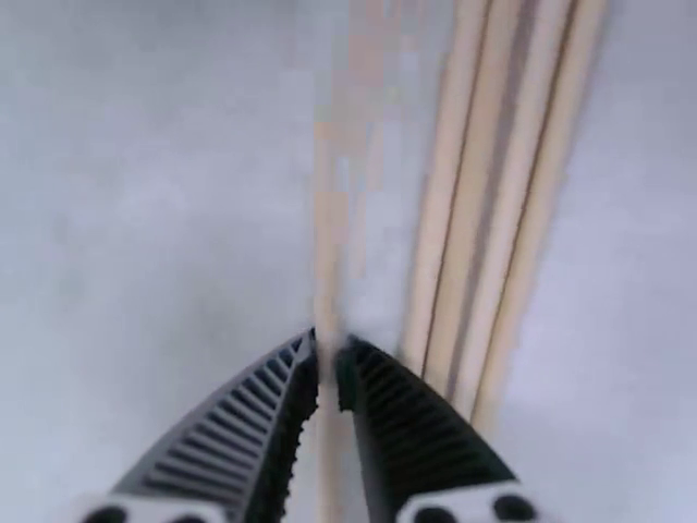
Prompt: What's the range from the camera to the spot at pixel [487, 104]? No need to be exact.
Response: around 99 mm

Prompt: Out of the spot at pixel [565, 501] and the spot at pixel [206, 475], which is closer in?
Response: the spot at pixel [206, 475]

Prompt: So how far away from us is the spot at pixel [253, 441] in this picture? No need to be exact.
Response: around 92 mm

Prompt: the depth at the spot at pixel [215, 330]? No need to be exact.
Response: around 127 mm

